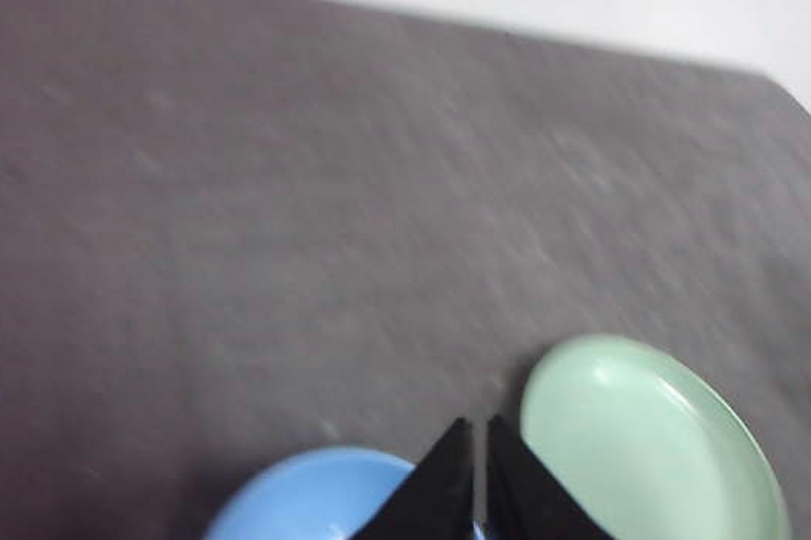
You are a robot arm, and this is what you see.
Q: find the forward offset of the plate at [655, 470] from the fingertips along the tool axis
A: 29.9 cm
Q: Give the straight-line distance between the bowl at [285, 539] and the tool tip.
A: 26.3 cm
Q: The plate at [655, 470] is the target. How far do I shift sideways and vertically to align?
A: 12.0 cm right, then 22.7 cm down
